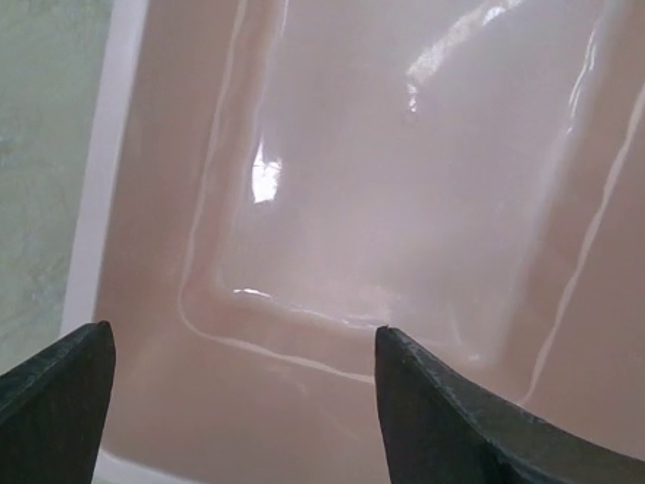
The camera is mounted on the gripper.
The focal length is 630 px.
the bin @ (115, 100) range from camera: 0.194 metres
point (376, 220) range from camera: 0.341 metres
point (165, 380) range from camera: 0.294 metres
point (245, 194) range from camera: 0.341 metres
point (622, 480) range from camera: 0.064 metres
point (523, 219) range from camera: 0.337 metres
